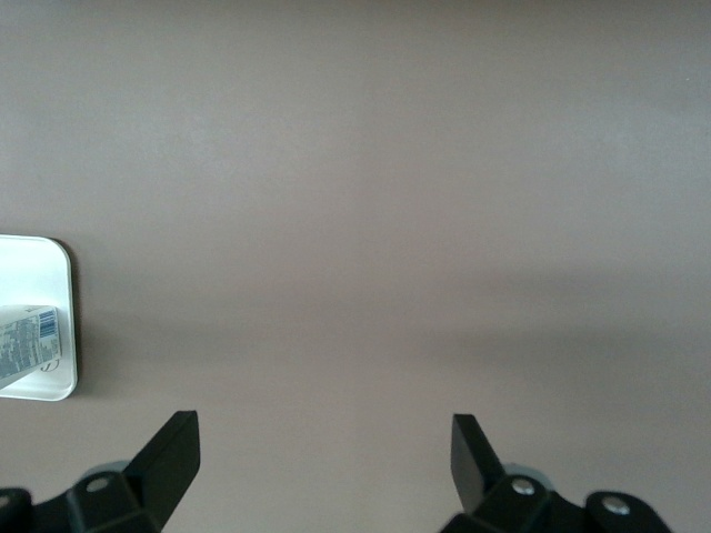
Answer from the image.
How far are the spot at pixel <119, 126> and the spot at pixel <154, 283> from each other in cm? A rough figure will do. 20
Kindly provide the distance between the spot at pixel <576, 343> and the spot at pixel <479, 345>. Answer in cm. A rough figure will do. 12
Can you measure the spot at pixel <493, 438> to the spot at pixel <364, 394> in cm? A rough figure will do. 17
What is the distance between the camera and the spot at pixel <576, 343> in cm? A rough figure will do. 52
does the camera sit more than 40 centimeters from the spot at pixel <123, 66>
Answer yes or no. yes
